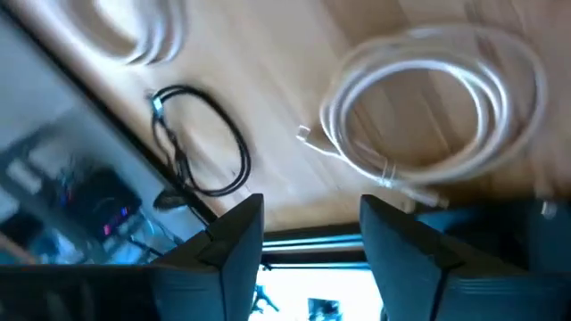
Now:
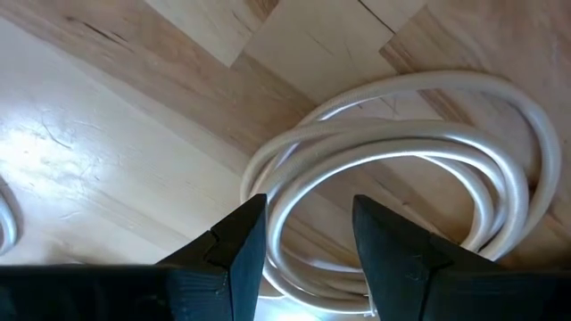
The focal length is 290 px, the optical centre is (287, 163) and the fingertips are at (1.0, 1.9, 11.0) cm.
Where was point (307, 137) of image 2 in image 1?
[395, 43]
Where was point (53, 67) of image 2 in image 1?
out of view
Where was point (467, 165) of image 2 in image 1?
[484, 93]
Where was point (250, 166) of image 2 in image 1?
[349, 54]
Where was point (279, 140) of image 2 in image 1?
[378, 41]
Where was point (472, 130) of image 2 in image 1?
[497, 69]
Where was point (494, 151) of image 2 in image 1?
[503, 88]
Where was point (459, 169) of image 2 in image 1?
[477, 93]
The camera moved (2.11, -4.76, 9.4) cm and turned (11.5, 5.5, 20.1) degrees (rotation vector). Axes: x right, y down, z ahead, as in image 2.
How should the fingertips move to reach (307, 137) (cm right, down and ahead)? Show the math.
Match in image 1: (395, 43)
Lens distortion: small
Corrected for the turn = (395, 43) rotated by (-11.5, -5.5, -20.1) degrees = (325, 86)
Shift in y = 86 - 137 = -51 px
Pixels from centre = 86 - 163 = -77 px
Depth = (focal length * move down - pixels from centre * move ahead) / shift = (290 * (-4.76) - (-77) * 9.4) / (-51) = (-1380.4 - (-723.8)) / (-51) = -656.6 / (-51) = 12.9 cm
Right of the camera = (x - centre x) * depth / focal length = (307 - 287) * 12.9 / 290 = 0.9 cm
Down from the camera = (y - centre y) * depth / focal length = (137 - 163) * 12.9 / 290 = -1.2 cm
Offset = (right, down, depth) - fingertips = (0.9, -1.2, 12.9) - (1.0, 1.9, 11.0) = (-0.1, -3.1, 1.9) cm
If I closed now, would that point be between the fingertips? no
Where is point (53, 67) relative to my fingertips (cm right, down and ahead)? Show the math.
Match in image 1: out of view, so can't triangulate
Depth ≈ 12.5 cm
Right of the camera = (x - centre x) * depth / focal length = (53 - 287) * 12.5 / 290 = -10.1 cm
Down from the camera = (y - centre y) * depth / focal length = (67 - 163) * 12.5 / 290 = -4.1 cm
Offset = (right, down, depth) - fingertips = (-10.1, -4.1, 12.5) - (1.0, 1.9, 11.0) = (-11.1, -6.0, 1.5) cm
If I closed now, would that point be between the fingertips? no
